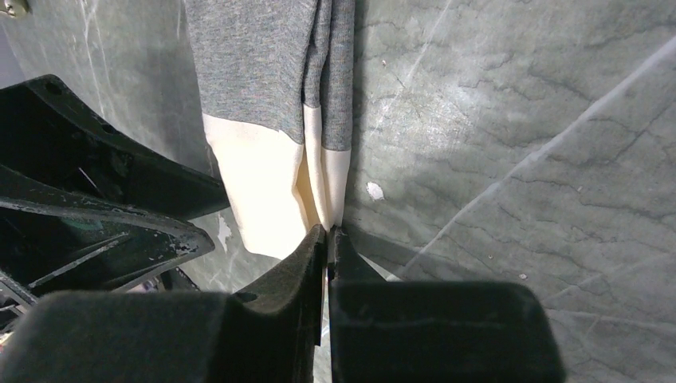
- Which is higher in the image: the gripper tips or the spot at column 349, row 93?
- The spot at column 349, row 93.
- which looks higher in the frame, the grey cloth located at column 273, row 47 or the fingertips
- The grey cloth located at column 273, row 47.
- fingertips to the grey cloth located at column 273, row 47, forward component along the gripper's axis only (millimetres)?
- 28 mm.
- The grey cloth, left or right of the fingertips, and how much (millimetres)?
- 18 mm left.
